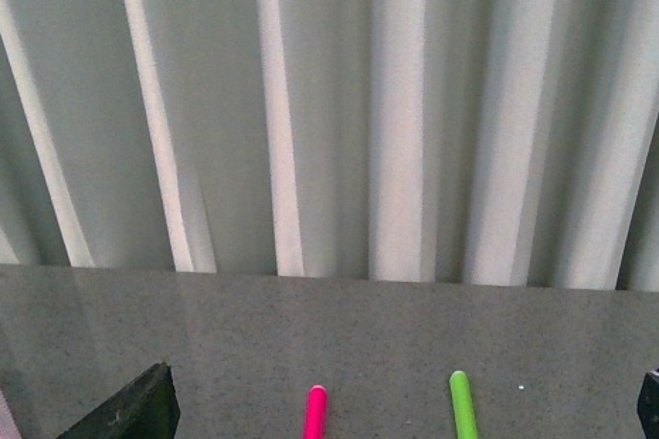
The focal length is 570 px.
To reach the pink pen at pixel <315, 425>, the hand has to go left.
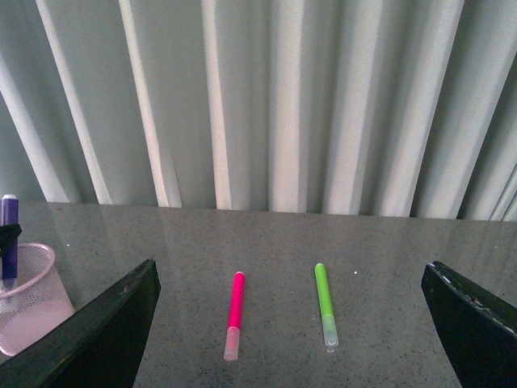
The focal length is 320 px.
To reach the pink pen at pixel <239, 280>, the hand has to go left.
